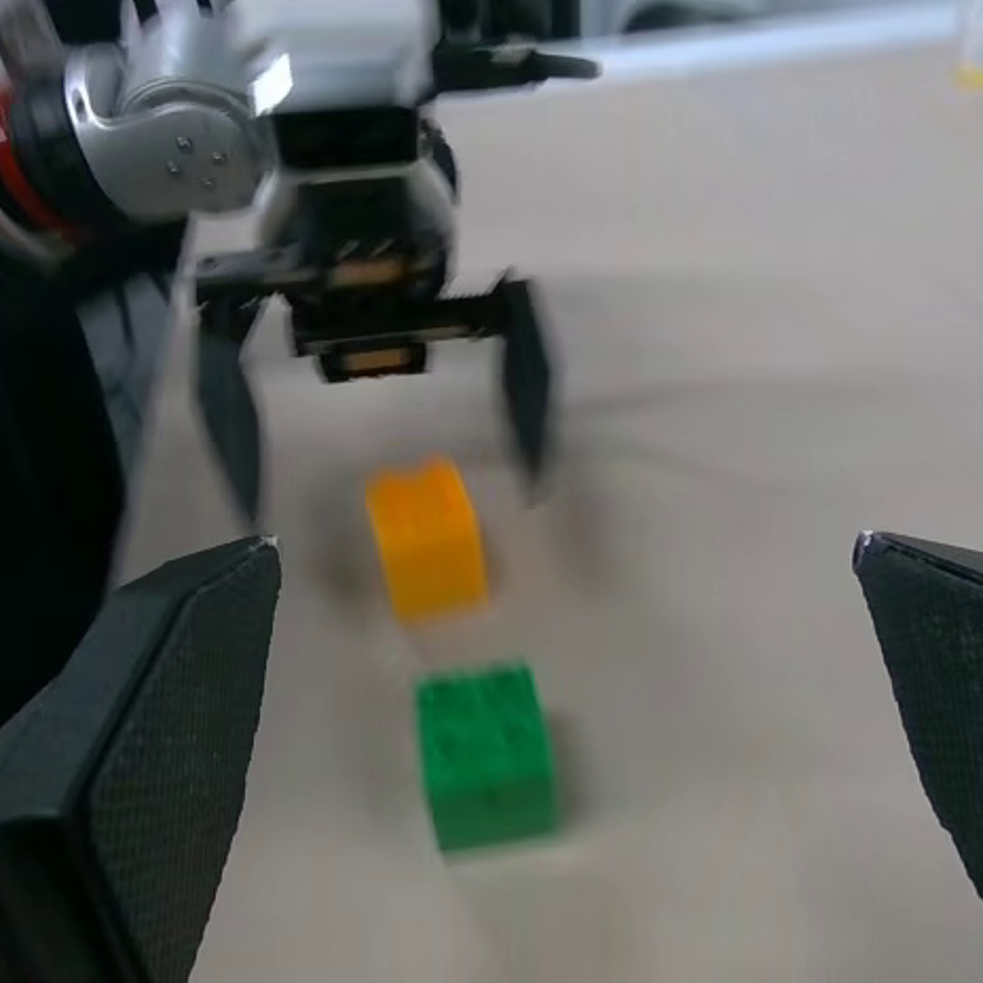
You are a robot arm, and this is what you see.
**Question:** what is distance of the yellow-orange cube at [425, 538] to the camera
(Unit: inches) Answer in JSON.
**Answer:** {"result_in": 9.8}

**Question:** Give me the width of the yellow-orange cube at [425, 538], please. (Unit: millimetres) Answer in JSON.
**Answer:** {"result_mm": 30}

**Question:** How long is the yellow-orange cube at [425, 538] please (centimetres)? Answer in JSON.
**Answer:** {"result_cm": 4.8}

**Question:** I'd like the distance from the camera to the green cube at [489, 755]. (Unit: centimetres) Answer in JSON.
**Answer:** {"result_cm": 18.7}

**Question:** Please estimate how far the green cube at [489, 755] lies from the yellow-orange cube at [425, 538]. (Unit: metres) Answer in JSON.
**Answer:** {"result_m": 0.078}

